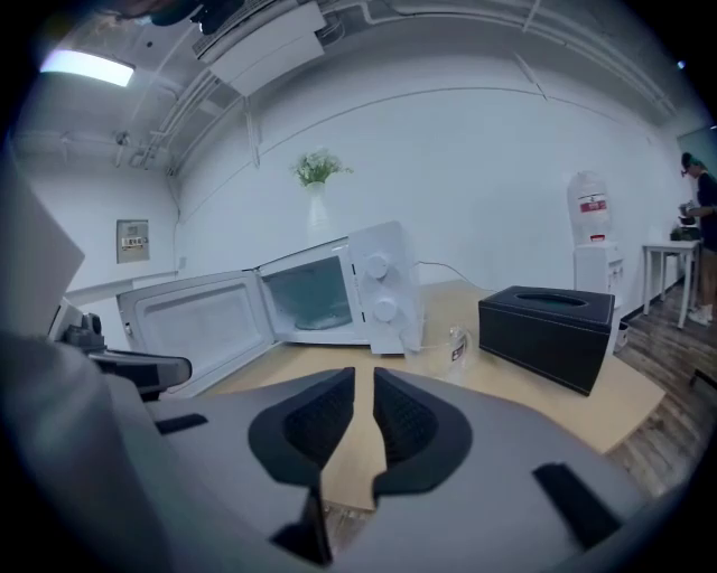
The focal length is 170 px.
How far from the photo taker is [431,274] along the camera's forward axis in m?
1.017

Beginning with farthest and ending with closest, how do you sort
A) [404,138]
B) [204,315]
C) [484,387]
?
[404,138] → [204,315] → [484,387]

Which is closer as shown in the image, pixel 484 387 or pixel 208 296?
pixel 484 387

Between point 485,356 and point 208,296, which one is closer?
point 485,356

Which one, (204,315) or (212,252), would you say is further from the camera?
(212,252)

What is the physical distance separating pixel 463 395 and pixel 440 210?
111.1 centimetres

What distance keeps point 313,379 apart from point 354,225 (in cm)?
110.2

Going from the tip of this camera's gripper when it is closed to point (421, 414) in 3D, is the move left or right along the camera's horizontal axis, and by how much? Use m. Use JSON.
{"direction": "right", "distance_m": 0.033}

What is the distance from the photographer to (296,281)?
2.033 ft

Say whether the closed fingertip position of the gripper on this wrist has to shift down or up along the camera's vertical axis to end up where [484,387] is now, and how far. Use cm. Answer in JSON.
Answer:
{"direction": "down", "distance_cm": 9.1}

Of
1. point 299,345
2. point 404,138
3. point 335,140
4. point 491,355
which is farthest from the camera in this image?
point 335,140

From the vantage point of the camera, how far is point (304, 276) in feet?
2.167

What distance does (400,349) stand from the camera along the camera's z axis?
0.999 feet

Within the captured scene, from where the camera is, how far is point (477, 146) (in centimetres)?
79.5

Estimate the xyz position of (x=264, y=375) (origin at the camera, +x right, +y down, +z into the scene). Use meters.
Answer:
(-0.223, 0.207, 0.334)

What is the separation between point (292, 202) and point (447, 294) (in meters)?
1.233

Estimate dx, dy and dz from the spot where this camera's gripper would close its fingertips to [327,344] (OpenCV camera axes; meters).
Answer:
(-0.087, 0.108, 0.345)

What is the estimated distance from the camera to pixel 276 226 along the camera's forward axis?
1.240m

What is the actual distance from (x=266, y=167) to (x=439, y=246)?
1.569 m

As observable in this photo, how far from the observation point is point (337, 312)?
1.908 feet

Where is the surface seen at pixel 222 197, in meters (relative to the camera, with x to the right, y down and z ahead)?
(-1.477, -0.946, 1.375)

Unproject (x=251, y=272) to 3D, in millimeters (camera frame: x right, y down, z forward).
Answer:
(-320, -40, 443)

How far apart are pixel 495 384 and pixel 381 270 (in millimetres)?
248

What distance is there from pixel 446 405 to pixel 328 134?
1.579 m

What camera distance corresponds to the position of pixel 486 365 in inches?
8.97

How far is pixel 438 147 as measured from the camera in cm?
86.8

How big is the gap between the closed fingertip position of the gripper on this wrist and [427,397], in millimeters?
54
